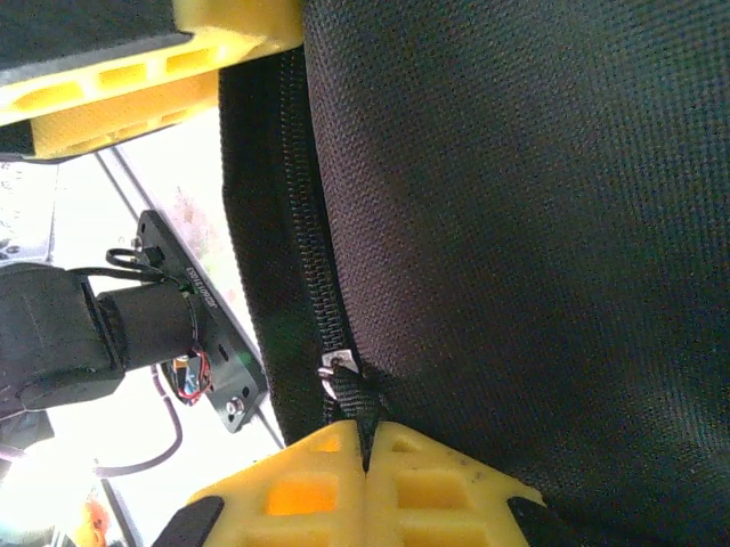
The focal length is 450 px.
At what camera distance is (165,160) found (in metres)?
0.366

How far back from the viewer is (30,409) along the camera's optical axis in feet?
0.864

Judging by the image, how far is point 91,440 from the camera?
2.034 ft

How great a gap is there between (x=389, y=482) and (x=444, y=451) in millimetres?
13

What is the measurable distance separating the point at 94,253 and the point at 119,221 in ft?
0.293

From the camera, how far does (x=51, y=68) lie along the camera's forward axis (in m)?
0.056

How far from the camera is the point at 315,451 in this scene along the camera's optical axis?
7.6 cm

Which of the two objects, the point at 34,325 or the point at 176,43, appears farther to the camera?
the point at 34,325

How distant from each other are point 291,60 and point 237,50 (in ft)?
0.066

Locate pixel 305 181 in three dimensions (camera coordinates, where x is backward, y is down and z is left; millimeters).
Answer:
(-99, -21, 13)

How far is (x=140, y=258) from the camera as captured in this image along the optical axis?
1.291ft

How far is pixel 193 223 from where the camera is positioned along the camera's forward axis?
0.352 m

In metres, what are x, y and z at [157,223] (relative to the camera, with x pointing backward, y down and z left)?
(-0.379, -0.046, 0.176)

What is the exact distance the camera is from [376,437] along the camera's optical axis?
8.2cm

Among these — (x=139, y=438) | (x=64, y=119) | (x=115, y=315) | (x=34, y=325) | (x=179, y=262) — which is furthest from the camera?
(x=139, y=438)

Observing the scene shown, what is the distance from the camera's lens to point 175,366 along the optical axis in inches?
15.49

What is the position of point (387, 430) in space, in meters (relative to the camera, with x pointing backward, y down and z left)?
(-0.084, 0.028, -0.004)

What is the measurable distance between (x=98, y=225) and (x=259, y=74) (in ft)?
1.542

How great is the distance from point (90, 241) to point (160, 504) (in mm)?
305

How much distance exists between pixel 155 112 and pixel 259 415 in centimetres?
27.4

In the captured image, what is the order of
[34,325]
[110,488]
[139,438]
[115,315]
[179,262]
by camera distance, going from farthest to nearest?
[110,488]
[139,438]
[179,262]
[115,315]
[34,325]

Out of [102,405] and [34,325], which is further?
[102,405]

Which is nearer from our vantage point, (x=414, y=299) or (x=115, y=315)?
(x=414, y=299)
